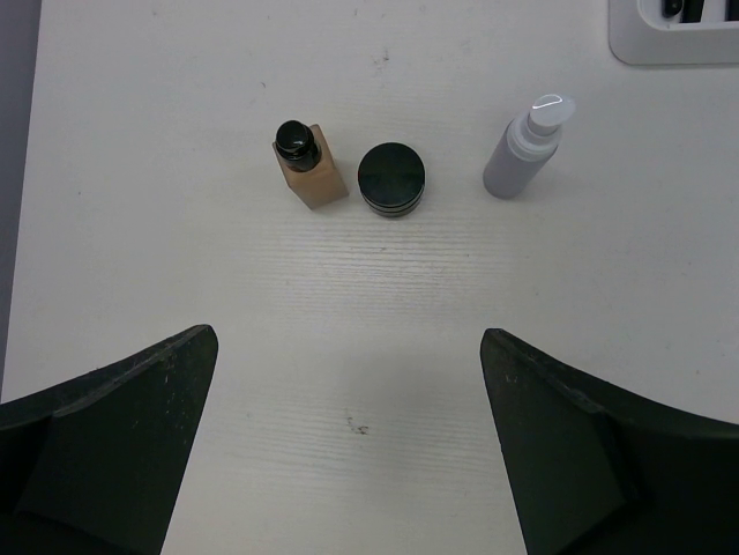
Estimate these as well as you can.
(1) Report the depth value at the table at (348, 346). (Unit: m)
Solution: Roughly 0.324m from the viewpoint.
(2) Work out how far the tan bottle at (310, 165) is from the camera's viewpoint. (Unit: m)
Solution: The tan bottle at (310, 165) sits about 0.262m away.
(3) Ranking the surface at (345, 221) and the surface at (32, 518) by distance from the camera, which comes out farther?
Solution: The surface at (345, 221) is the farther one.
(4) how far is it the surface at (32, 518) to the tan bottle at (310, 165)
(Unit: m)
Solution: It comes to 0.220m.
